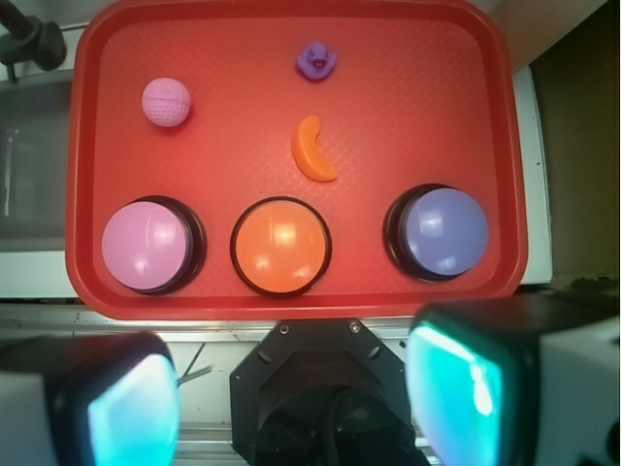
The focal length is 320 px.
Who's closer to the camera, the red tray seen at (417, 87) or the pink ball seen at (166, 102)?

The pink ball.

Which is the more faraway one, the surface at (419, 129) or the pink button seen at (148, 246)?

The surface at (419, 129).

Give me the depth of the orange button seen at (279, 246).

0.248 metres.

